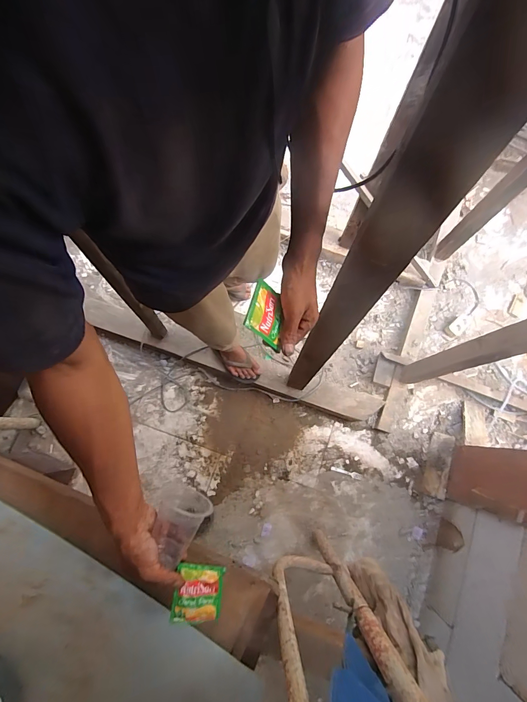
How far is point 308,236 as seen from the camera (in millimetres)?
423

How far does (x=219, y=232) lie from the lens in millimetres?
430

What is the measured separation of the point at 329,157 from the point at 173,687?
0.83 metres

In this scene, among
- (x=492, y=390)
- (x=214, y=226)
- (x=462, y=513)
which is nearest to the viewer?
(x=214, y=226)

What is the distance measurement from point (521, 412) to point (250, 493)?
1165mm

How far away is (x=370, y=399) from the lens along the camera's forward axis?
131.7cm

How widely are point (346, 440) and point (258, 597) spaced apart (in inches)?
32.13

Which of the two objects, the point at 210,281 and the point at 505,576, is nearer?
the point at 210,281

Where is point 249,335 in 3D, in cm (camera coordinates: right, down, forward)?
(-5.9, -6.5, 139.7)

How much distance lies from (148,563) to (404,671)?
1.533 feet

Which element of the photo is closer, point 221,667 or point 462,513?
point 221,667

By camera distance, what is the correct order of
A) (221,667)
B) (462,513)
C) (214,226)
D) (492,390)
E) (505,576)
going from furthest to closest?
(492,390) → (462,513) → (505,576) → (221,667) → (214,226)

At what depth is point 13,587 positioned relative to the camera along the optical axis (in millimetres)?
580

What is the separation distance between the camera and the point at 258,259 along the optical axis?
2.808ft

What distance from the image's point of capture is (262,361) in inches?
52.38

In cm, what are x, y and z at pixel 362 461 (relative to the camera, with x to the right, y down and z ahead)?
(40.4, 44.9, 133.5)

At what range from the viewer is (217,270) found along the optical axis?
1.858 ft

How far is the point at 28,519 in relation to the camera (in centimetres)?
61.4

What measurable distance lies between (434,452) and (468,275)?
0.82 meters

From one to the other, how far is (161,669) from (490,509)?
1017 mm

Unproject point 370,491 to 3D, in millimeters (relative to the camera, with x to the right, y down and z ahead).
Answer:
(426, 562, 1307)

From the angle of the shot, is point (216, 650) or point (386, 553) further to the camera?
point (386, 553)

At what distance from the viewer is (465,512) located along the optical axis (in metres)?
1.14
